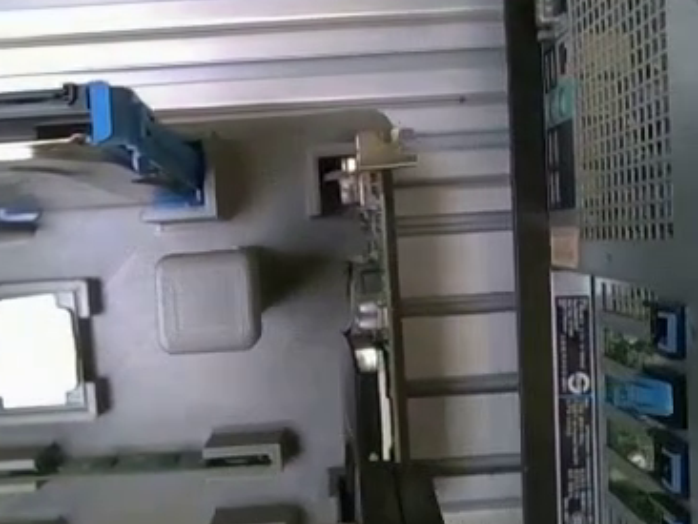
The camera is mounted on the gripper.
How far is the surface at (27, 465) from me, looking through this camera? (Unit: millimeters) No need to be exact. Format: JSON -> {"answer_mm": 329}
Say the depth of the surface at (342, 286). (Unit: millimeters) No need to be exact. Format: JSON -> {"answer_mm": 358}
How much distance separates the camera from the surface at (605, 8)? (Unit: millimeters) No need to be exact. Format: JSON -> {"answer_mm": 265}
